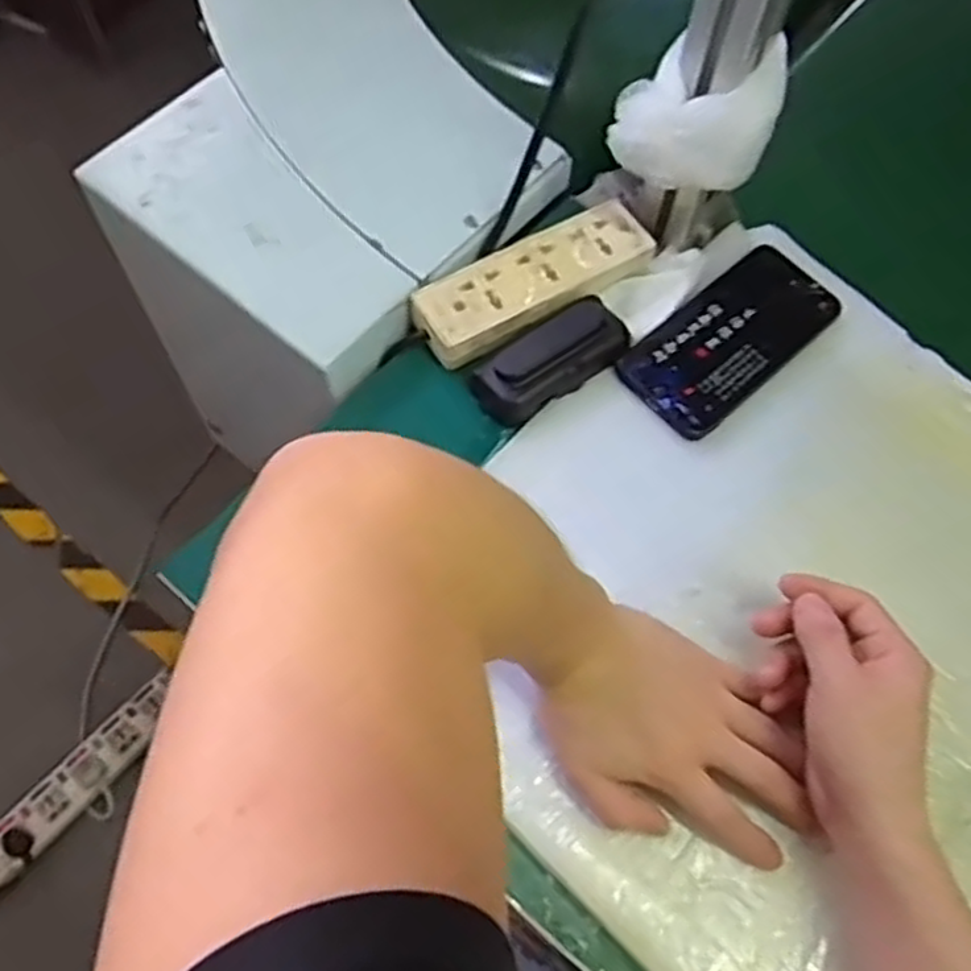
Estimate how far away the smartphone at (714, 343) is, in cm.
60.3
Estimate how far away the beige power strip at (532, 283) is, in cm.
61.9
